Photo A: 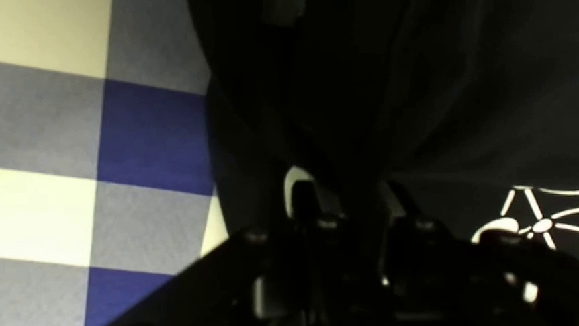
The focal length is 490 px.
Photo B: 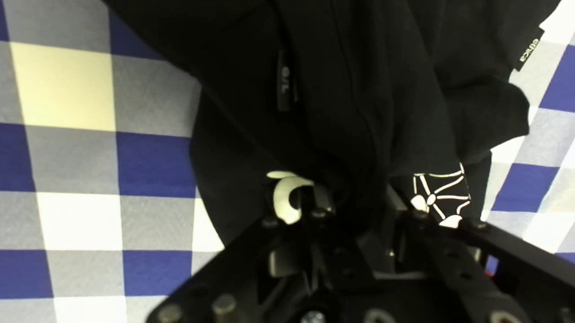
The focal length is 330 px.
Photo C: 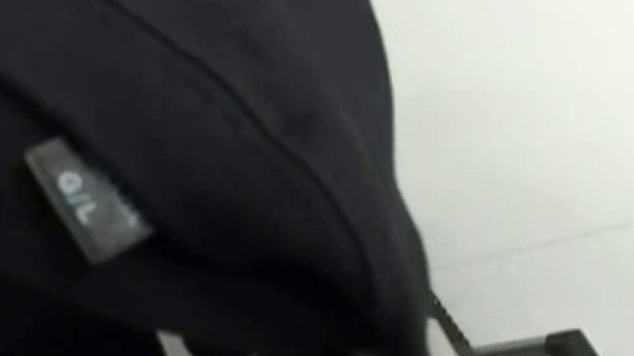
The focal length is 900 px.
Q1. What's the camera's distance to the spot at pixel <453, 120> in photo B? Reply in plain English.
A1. Around 7.9 in.

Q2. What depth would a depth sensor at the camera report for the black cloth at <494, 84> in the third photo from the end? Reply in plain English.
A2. 7.0 in.

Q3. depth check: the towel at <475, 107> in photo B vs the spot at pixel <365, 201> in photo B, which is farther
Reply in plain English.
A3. The towel at <475, 107> in photo B, it's more distant.

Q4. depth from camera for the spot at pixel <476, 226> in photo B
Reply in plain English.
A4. It's about 4.7 in away.

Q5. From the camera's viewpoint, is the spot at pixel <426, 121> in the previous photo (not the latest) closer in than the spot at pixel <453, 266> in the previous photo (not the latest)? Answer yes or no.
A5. no

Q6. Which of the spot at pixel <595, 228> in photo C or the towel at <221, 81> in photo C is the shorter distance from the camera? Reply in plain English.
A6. The nearer one is the towel at <221, 81> in photo C.

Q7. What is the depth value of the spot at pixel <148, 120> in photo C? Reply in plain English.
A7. The camera is 4.7 in from the spot at pixel <148, 120> in photo C.

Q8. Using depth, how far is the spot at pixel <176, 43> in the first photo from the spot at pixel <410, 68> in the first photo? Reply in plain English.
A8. I'd say 3.1 in.

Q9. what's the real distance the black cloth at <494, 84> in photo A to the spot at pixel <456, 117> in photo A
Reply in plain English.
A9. 0.7 in

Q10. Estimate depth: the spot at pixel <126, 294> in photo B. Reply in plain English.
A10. 9.2 in or so.

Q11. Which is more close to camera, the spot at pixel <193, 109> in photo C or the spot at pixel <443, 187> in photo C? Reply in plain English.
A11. That's the spot at pixel <193, 109> in photo C.

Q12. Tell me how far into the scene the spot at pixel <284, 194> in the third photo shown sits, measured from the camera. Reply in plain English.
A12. It's roughly 4.8 in from the lens.

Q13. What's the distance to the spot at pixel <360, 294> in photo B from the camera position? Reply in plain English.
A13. Around 3.1 in.

